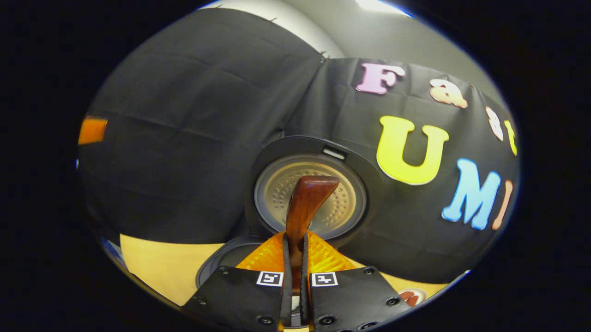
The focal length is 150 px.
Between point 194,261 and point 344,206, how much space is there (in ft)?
1.42

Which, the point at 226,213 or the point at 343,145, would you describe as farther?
the point at 226,213

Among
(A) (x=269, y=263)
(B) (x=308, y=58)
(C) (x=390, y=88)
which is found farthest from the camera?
(B) (x=308, y=58)

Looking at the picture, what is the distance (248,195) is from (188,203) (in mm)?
632

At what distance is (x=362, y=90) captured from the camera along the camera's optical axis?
2.397 feet

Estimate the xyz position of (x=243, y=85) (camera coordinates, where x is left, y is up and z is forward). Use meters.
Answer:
(0.307, 0.532, 0.674)

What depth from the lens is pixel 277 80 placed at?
804 mm

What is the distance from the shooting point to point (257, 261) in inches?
3.16

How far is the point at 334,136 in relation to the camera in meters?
0.75

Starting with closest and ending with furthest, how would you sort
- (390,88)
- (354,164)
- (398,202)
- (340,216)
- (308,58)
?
(354,164)
(340,216)
(398,202)
(390,88)
(308,58)

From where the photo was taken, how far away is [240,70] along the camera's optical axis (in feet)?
2.04

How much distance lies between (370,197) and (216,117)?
76.9cm

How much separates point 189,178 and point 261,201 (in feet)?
1.95

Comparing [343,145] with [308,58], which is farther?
[308,58]

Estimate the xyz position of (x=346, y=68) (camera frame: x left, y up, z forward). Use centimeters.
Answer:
(-38.0, 87.0, 83.2)

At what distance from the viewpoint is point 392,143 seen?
1.888 ft

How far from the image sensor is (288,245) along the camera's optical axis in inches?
4.48

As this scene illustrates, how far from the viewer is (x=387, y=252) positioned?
463 mm

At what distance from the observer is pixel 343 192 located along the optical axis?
23.9cm

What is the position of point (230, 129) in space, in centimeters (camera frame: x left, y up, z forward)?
(35.9, 23.6, 70.9)

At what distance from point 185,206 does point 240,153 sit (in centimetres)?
48.1

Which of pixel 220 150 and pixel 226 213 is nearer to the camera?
pixel 220 150

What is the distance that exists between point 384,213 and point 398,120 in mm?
517
